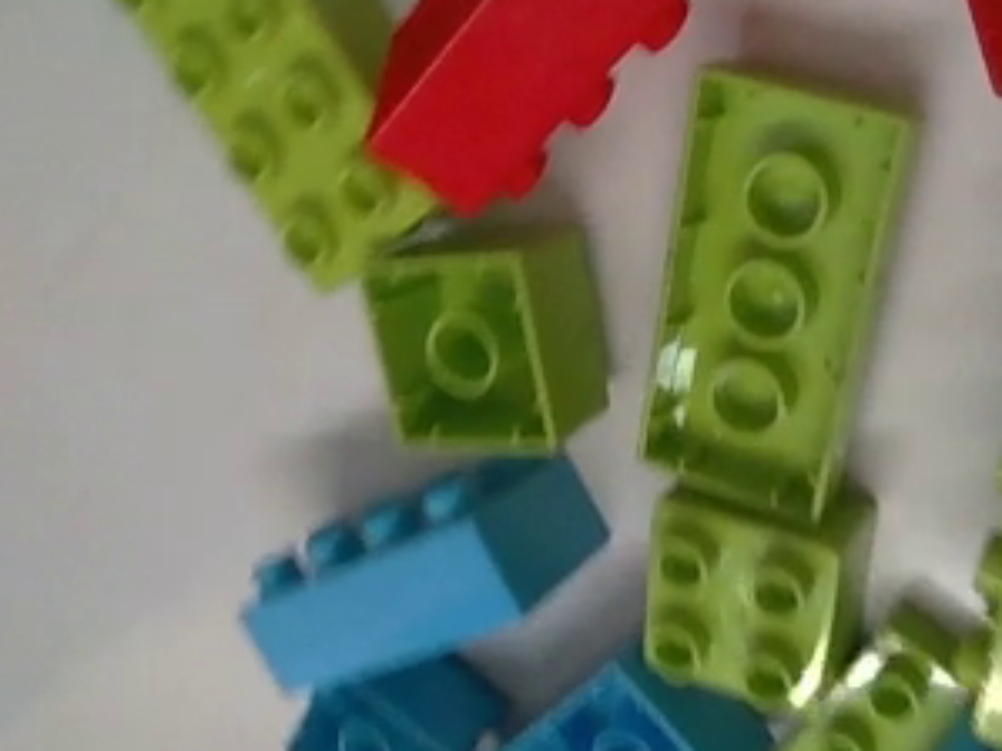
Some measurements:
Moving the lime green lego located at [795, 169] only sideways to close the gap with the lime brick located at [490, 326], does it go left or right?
Left.
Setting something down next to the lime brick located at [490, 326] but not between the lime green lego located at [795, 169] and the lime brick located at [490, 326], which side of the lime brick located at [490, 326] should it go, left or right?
Left.
